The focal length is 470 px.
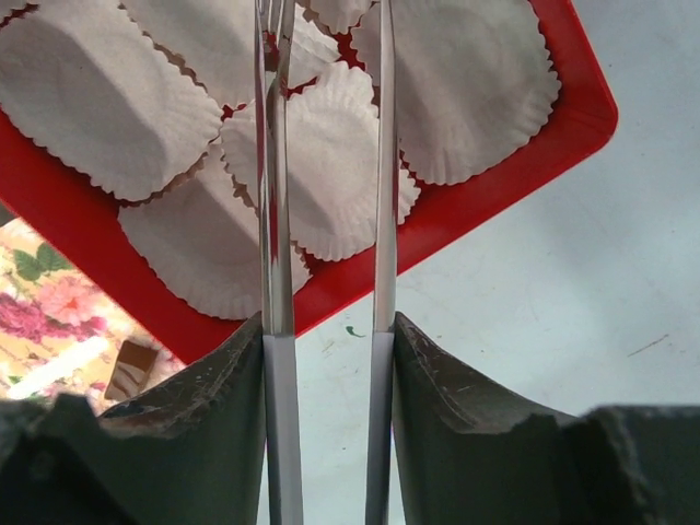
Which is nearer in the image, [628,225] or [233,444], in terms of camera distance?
[233,444]

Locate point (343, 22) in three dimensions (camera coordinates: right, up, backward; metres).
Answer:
(-0.003, 0.096, -0.187)

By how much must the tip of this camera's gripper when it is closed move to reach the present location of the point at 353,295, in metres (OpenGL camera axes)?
(0.009, 0.004, -0.046)

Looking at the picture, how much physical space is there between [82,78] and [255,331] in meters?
0.161

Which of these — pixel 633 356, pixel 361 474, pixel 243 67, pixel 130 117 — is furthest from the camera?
pixel 361 474

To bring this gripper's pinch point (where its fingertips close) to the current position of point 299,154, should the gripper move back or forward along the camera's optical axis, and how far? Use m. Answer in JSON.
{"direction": "forward", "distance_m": 0.071}

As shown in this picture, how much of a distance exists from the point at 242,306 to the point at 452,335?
0.408 ft

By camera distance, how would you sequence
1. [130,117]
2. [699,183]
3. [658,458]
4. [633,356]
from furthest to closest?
1. [633,356]
2. [699,183]
3. [130,117]
4. [658,458]

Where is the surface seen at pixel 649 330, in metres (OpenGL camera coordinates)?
(0.179, -0.041, -0.287)

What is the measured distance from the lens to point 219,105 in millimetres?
198

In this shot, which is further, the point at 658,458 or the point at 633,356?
the point at 633,356

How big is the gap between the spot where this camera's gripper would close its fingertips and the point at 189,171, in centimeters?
10.9

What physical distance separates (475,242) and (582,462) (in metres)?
0.224

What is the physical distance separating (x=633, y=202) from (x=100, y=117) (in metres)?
0.267

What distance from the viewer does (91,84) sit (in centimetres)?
20.5

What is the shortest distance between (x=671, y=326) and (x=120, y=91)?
0.326 meters

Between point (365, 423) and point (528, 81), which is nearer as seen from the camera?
point (528, 81)

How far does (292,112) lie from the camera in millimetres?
207

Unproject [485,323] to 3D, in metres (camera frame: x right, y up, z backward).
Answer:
(0.079, -0.036, -0.280)

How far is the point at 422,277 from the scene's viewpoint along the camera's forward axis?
0.264m

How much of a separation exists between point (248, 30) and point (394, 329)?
0.135 m

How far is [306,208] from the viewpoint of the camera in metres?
0.233

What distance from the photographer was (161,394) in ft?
0.271

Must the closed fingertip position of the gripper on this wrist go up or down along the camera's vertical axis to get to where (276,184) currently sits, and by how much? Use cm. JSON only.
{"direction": "up", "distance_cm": 3.9}

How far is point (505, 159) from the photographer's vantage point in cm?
21.1

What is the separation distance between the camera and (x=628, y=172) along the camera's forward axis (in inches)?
9.48

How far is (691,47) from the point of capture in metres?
0.215
